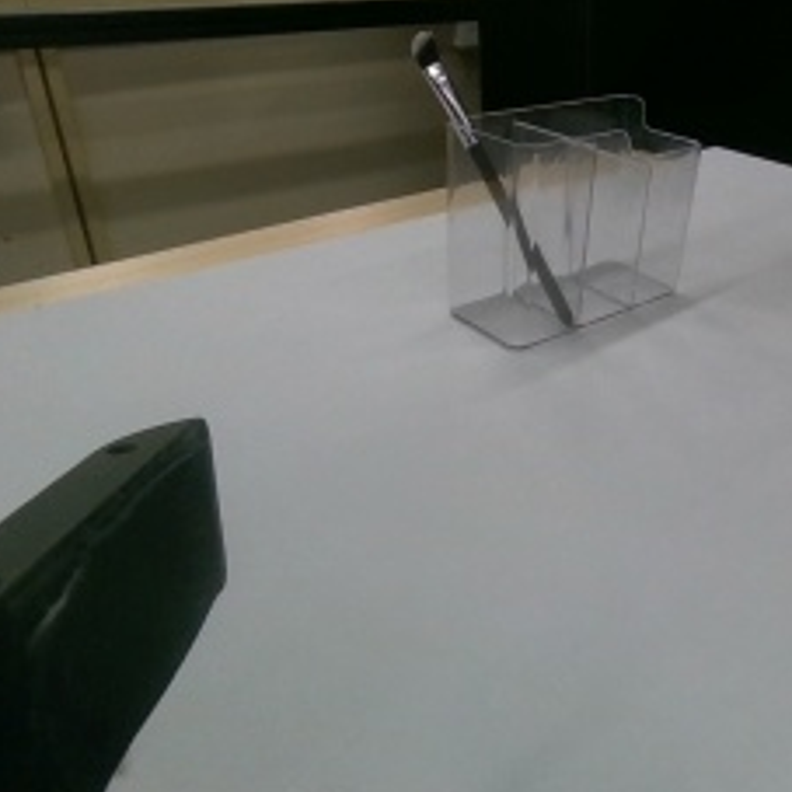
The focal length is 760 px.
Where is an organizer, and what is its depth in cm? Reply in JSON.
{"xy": [598, 176], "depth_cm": 35.4}
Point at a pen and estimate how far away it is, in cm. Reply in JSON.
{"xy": [423, 50], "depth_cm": 34.3}
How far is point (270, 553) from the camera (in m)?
0.253
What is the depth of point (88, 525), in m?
0.067
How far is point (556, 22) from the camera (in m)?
1.389
